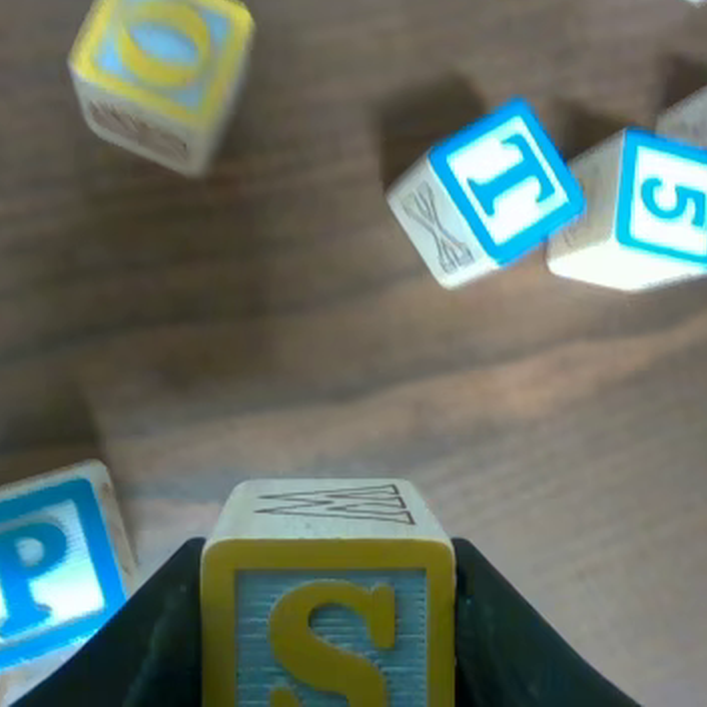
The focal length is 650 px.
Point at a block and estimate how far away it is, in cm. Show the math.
Pixel: (325, 589)
Edges: (201, 592), (453, 592)
Size in pixels = 453 - 201 = 252 px
Real size ~ 3.0 cm
Distance = focal length * real size / size in pixels = 650 * 3.0 / 252 = 7.7 cm
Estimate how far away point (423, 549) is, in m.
0.077
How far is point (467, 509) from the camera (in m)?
0.174
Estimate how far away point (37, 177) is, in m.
0.156
